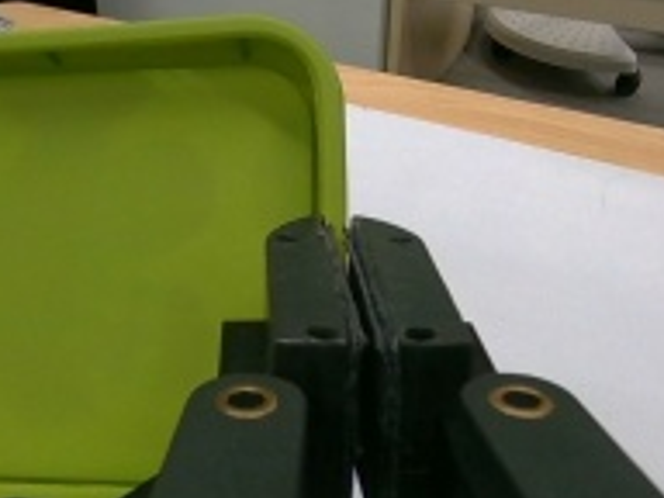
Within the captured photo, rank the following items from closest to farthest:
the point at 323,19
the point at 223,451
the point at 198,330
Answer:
1. the point at 223,451
2. the point at 198,330
3. the point at 323,19

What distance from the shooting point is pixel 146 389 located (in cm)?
14.3

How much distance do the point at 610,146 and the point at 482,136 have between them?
0.090 metres

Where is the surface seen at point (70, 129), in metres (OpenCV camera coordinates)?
(-0.053, -0.024, 0.148)

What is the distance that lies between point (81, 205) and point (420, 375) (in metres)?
0.096

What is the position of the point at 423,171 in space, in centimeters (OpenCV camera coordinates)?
(4.7, -4.1, 40.0)

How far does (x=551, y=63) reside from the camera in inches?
76.60

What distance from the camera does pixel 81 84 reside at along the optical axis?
14.5cm

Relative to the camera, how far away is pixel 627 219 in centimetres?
36.8

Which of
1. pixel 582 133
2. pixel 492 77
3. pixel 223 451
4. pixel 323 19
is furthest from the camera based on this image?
pixel 492 77

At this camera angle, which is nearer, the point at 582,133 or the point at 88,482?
the point at 88,482

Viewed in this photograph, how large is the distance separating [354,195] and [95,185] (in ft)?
0.795

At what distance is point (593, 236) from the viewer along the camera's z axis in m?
0.358

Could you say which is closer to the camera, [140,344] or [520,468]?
[520,468]

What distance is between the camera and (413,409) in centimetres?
7.7

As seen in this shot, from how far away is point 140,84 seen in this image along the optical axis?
0.472ft

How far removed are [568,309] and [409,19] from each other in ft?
4.394

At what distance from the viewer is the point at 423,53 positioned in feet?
5.613

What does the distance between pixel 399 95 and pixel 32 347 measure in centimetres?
40.4

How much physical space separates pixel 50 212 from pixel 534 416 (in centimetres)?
11.2

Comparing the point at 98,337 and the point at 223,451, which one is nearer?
the point at 223,451

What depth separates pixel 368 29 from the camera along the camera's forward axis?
1545mm

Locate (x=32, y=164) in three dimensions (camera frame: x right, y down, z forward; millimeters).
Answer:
(-62, -18, 151)
